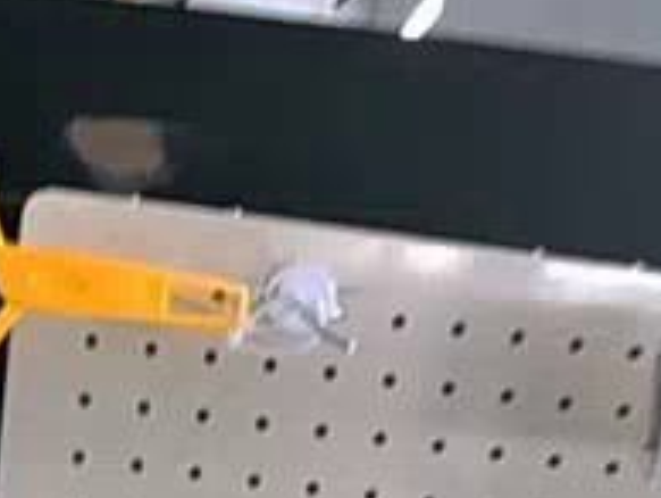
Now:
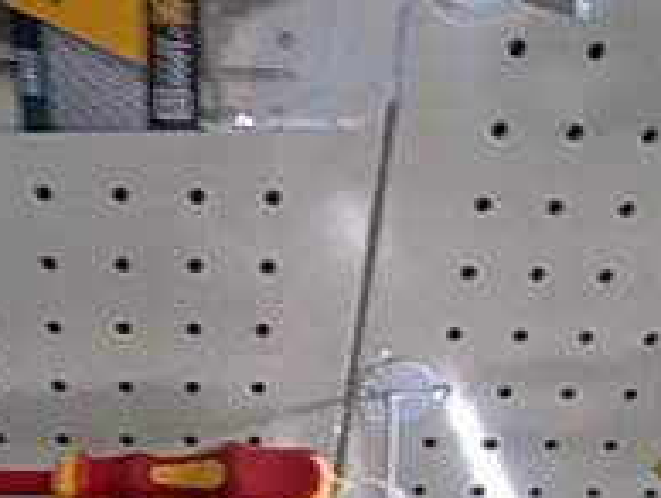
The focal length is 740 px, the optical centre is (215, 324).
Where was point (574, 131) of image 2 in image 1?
out of view
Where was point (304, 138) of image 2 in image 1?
out of view
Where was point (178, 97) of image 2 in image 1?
out of view
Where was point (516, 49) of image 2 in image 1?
out of view
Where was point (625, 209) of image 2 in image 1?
out of view
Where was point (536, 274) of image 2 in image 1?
out of view
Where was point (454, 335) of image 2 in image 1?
out of view
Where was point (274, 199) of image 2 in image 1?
out of view
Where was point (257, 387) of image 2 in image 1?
out of view
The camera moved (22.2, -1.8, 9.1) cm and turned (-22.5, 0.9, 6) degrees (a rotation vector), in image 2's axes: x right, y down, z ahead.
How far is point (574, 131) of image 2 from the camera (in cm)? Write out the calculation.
Match in image 1: out of view, so can't triangulate
Estimated depth ≈ 27.6 cm
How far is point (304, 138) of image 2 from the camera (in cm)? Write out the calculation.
Match in image 1: out of view, so can't triangulate
Estimated depth ≈ 27.2 cm
